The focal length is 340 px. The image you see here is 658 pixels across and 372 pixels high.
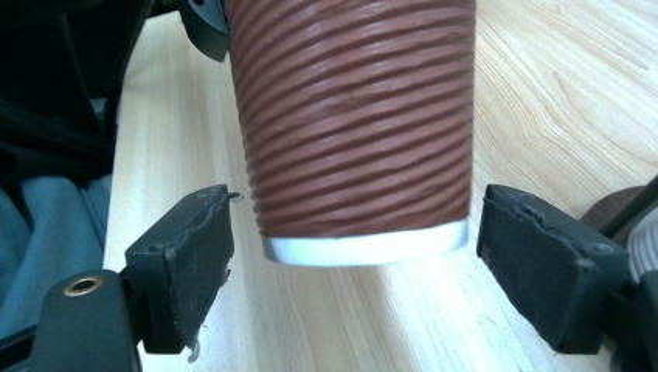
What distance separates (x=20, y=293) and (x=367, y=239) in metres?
0.23

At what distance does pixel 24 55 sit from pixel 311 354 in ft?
1.17

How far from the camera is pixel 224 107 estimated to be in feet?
0.95

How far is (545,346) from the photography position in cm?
15.9

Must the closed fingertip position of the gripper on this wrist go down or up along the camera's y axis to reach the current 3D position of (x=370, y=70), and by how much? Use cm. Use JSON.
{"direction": "up", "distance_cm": 3.2}

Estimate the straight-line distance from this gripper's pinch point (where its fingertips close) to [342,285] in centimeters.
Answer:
9.1

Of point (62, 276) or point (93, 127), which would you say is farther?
point (93, 127)

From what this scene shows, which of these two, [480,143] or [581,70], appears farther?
[581,70]

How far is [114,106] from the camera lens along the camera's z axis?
343 mm

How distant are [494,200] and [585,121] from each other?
0.20 metres

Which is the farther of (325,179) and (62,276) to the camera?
(62,276)

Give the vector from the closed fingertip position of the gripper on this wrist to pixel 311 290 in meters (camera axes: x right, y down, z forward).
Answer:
(-0.018, 0.052, 0.077)

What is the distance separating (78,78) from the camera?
339 mm

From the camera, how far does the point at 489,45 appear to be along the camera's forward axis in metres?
0.29

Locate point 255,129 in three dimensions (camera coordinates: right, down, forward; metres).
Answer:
(-0.019, -0.015, 0.089)

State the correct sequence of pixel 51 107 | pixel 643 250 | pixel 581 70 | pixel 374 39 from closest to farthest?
pixel 374 39, pixel 643 250, pixel 581 70, pixel 51 107

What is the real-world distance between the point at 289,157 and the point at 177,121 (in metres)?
0.24

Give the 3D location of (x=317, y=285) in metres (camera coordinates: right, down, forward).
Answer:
(-0.006, 0.057, 0.190)

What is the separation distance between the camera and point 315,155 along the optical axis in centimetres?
7.9

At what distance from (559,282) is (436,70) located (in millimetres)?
52

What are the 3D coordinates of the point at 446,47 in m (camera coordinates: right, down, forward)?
(0.027, -0.032, 0.077)

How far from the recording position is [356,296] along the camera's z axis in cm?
18.4

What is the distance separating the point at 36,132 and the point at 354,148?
1.030ft

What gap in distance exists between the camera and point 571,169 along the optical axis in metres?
0.21

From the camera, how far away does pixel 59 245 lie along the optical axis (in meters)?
0.22

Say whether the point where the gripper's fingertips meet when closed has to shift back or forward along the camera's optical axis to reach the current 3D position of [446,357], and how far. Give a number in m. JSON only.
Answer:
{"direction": "forward", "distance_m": 0.050}

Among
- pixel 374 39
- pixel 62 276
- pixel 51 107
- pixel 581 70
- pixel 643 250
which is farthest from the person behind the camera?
pixel 51 107
